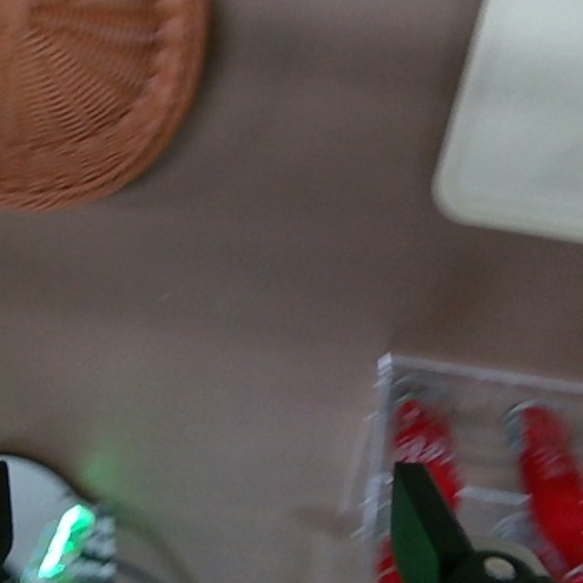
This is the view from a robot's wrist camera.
1. What's the distance between the gripper's fingertips and the basket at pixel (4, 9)? A rough figure will do.
About 426mm.
